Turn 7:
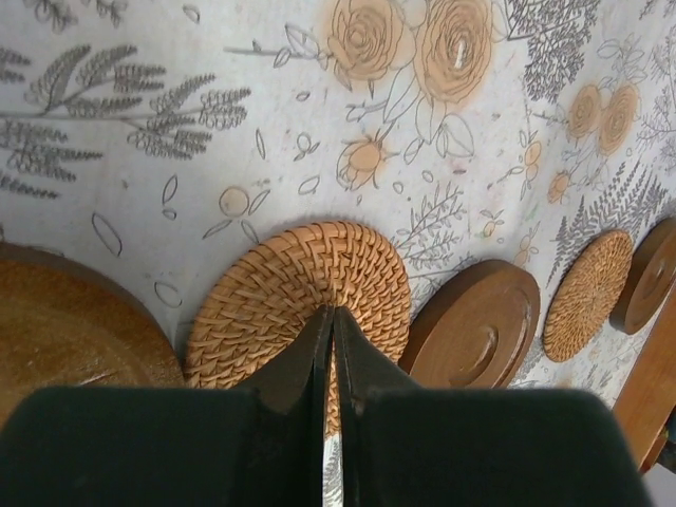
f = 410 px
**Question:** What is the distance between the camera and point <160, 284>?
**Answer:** 11.8cm

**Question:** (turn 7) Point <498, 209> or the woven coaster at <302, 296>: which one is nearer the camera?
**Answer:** the woven coaster at <302, 296>

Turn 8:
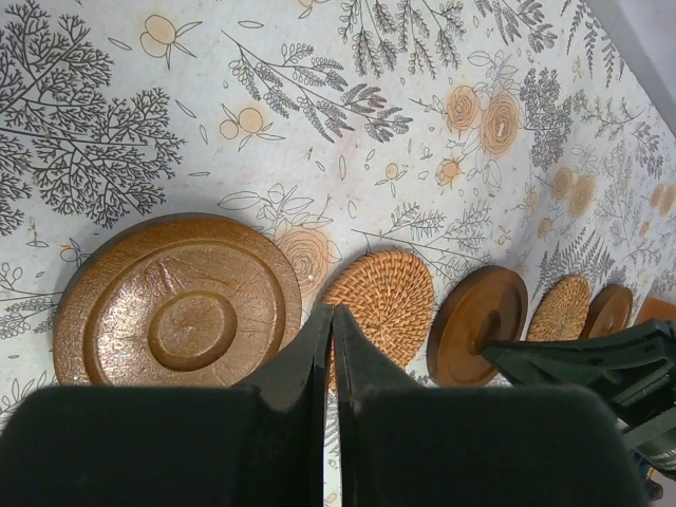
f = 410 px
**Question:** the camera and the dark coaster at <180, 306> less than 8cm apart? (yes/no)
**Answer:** no

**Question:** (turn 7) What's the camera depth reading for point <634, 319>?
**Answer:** 36.2cm

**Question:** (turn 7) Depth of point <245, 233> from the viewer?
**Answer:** 12.8cm

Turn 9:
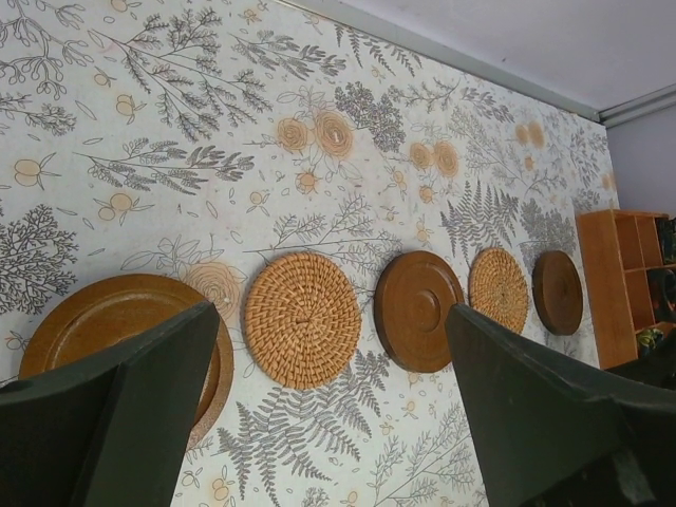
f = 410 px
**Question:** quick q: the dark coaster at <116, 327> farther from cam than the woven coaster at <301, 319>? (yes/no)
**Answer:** no

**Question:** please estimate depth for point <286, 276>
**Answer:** 29.5cm

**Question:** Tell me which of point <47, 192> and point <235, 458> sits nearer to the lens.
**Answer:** point <47, 192>

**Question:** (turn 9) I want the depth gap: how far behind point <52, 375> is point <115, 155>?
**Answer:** 16.3cm

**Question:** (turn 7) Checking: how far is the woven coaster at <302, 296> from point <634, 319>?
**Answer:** 35.4cm

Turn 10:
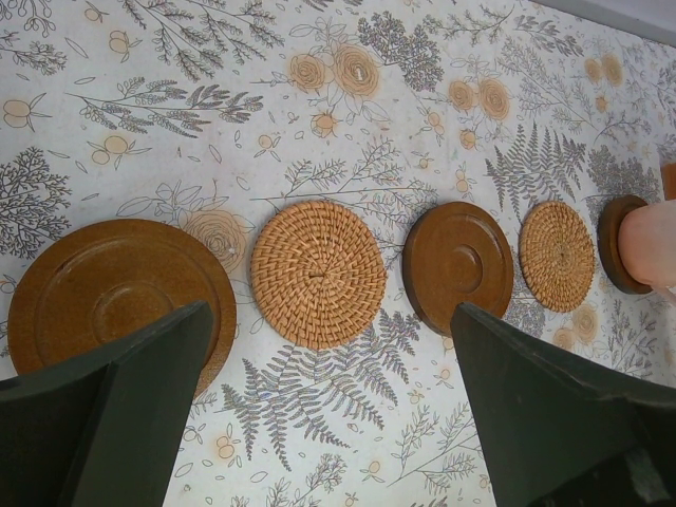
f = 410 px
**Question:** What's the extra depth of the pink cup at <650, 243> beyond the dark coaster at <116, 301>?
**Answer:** 17.9cm

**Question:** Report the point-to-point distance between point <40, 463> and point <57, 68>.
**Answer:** 23.4cm

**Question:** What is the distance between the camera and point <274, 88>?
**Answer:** 27.9cm

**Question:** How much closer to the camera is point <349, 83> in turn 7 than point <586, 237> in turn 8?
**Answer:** 27.1cm

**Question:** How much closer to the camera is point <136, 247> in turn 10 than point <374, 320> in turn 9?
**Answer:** 12.4cm

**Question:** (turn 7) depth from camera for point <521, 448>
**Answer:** 3.2cm

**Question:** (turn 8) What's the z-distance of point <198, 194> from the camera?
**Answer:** 18.0cm

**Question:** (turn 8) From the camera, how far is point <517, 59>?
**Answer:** 26.7cm

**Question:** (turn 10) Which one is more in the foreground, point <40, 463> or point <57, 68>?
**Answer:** point <40, 463>

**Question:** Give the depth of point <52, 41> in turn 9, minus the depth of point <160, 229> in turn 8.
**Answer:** 7.0cm

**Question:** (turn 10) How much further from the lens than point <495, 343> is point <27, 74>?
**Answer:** 10.4cm

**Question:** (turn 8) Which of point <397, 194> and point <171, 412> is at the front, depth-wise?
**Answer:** point <171, 412>

